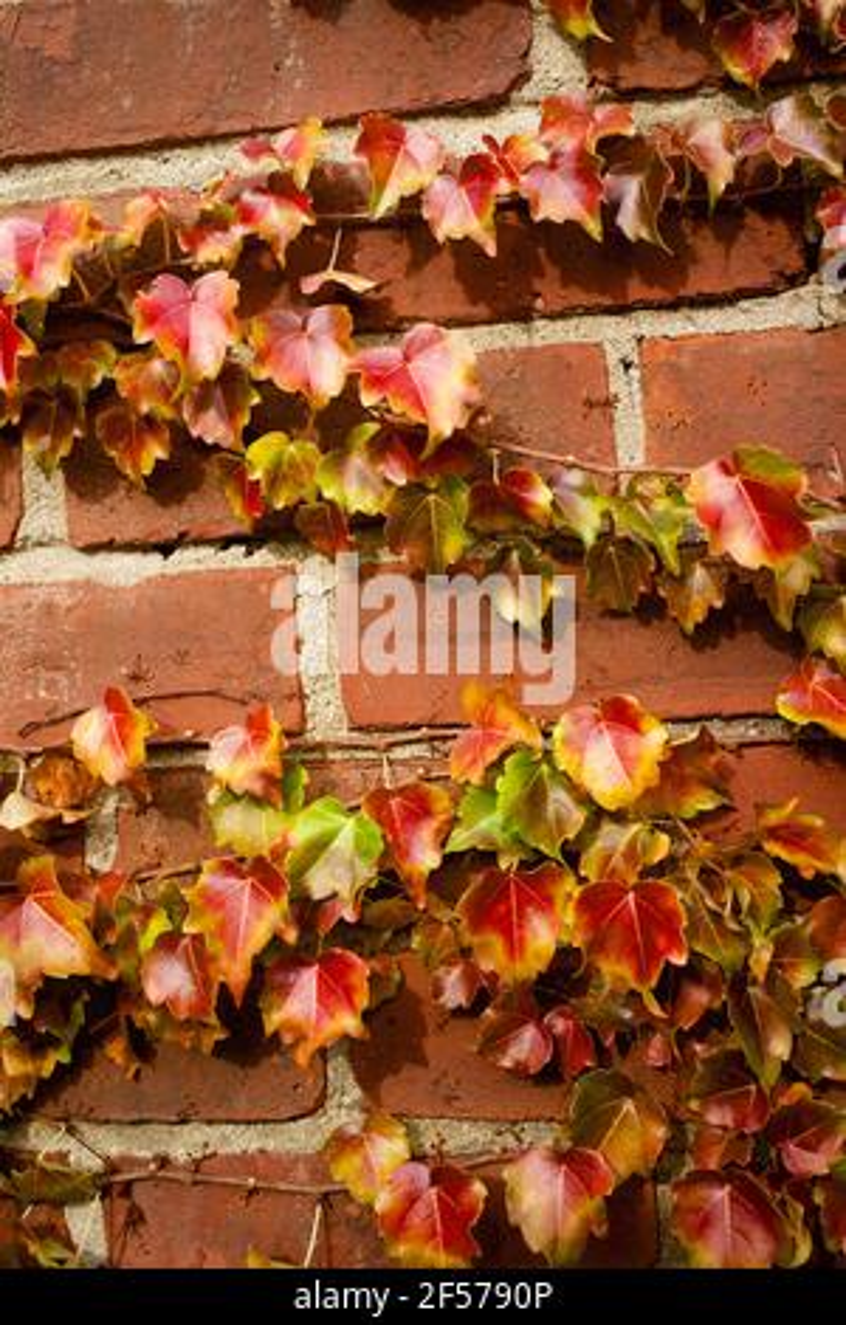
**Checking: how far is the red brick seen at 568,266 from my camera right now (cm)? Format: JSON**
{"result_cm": 74.4}

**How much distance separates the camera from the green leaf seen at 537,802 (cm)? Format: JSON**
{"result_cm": 72.1}

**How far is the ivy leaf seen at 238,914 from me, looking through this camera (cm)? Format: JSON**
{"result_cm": 73.1}

